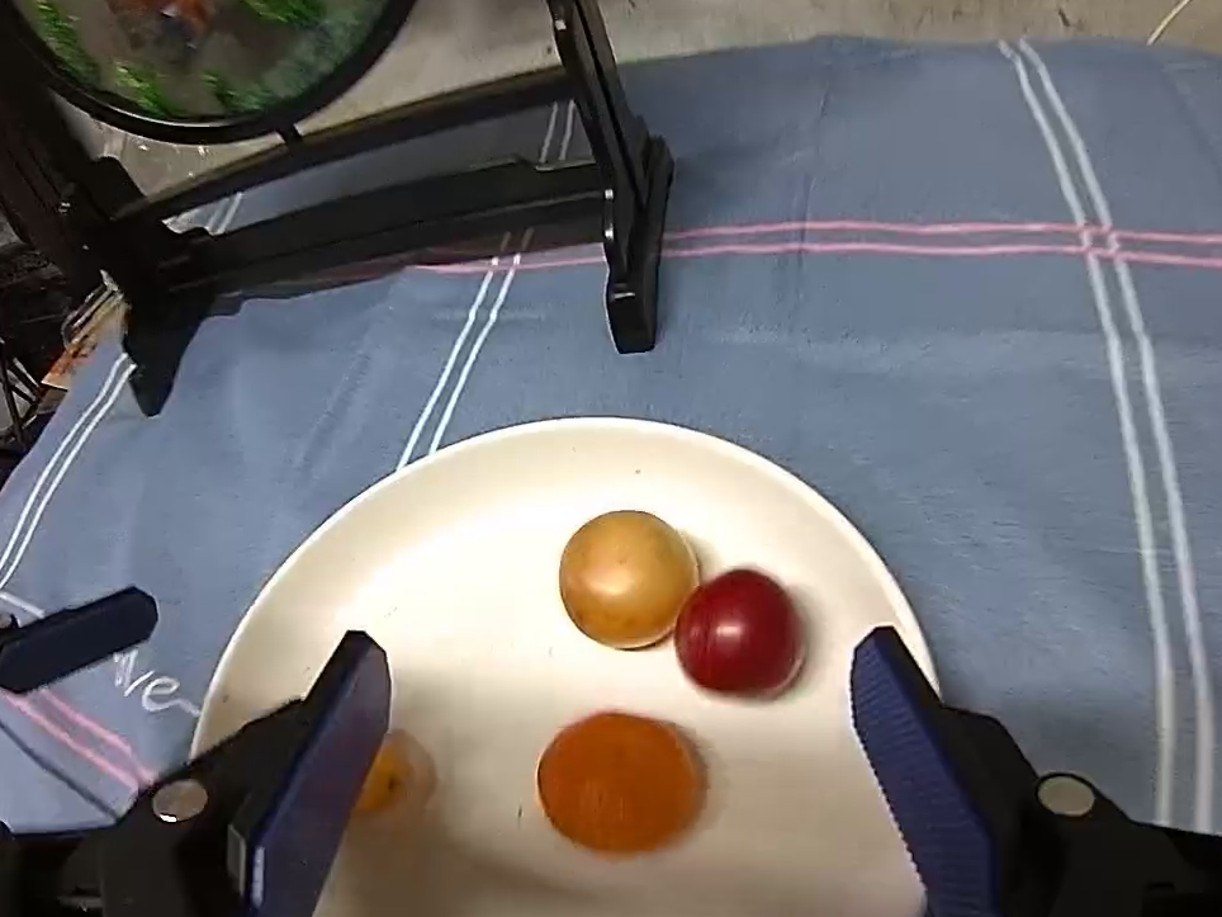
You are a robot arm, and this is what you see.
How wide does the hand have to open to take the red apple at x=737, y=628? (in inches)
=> 1.5
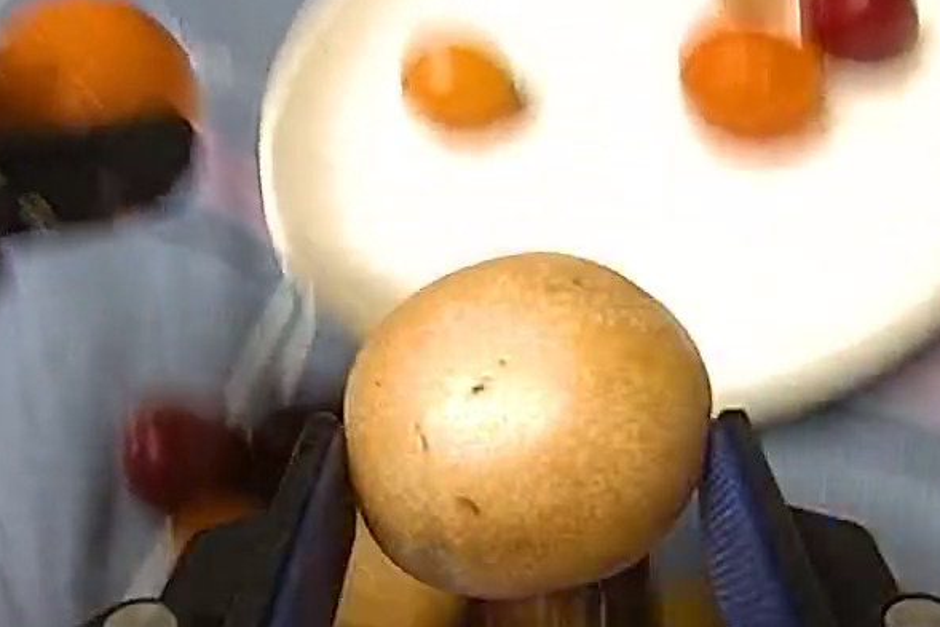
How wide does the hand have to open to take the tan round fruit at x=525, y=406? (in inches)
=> 1.7
